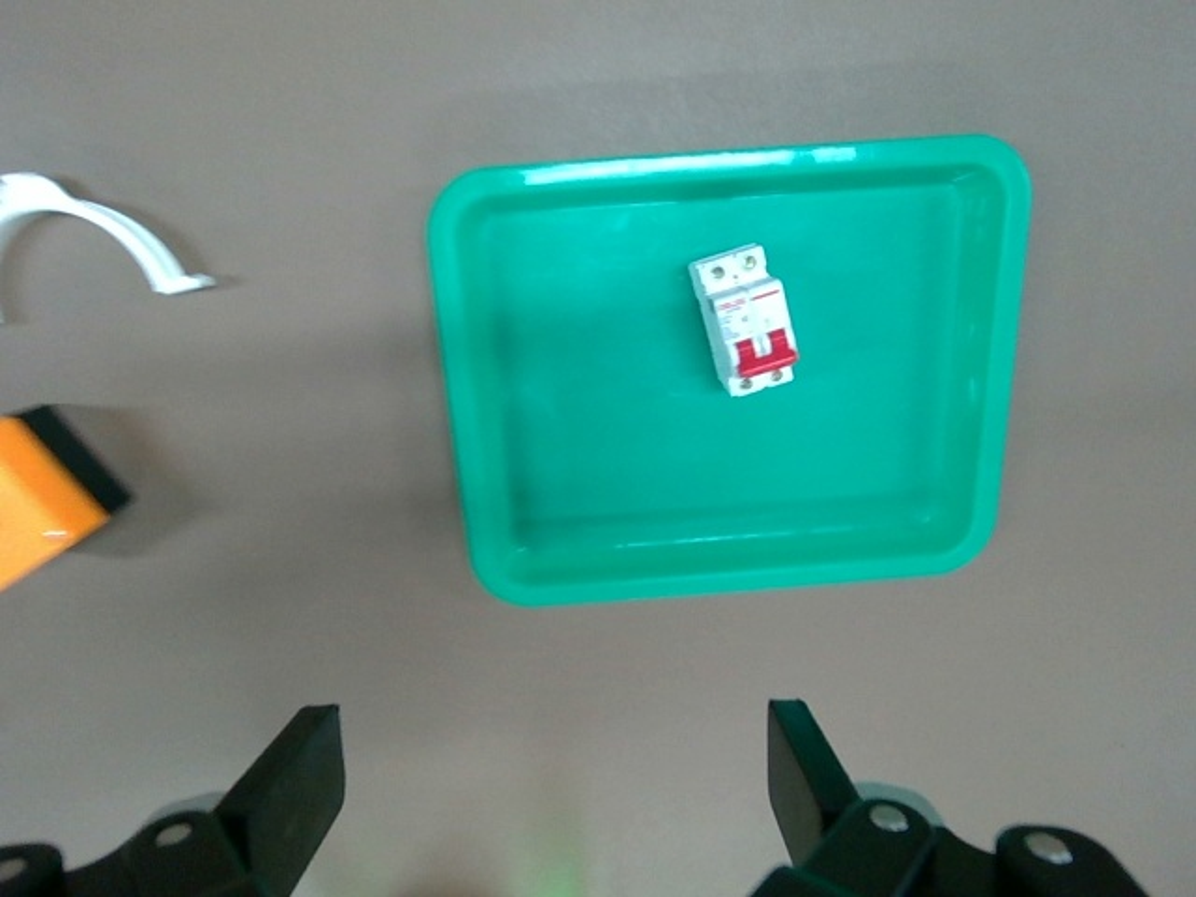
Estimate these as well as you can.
the green tray measured width	0.330 metres
the green tray range from camera	0.468 metres
